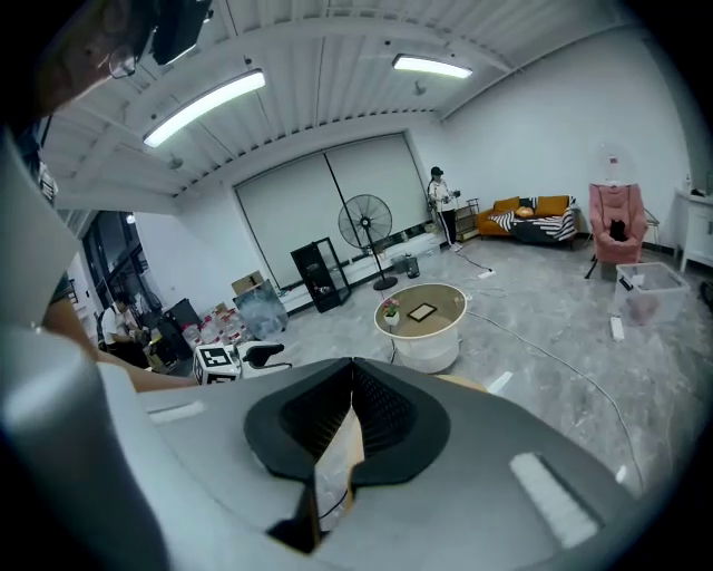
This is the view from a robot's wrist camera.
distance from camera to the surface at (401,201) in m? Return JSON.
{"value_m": 3.15}
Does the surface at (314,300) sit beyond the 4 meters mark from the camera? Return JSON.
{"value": false}
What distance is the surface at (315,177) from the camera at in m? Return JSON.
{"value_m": 2.73}
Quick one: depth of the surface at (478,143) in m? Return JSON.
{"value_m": 2.28}
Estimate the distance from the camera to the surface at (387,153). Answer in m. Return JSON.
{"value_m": 2.85}
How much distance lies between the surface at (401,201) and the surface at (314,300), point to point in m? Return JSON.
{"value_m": 2.54}
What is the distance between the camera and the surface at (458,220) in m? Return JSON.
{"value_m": 3.24}
